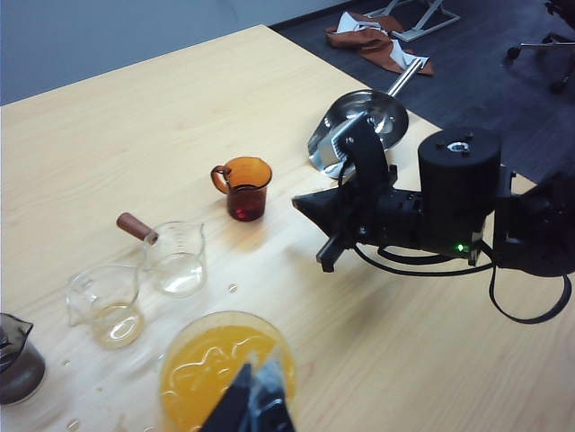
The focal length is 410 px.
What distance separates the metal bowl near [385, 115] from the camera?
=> approximately 64 centimetres
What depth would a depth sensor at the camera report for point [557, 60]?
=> approximately 294 centimetres
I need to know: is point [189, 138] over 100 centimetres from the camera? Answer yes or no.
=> no
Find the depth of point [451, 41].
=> approximately 295 centimetres
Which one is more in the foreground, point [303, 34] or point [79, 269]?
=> point [79, 269]
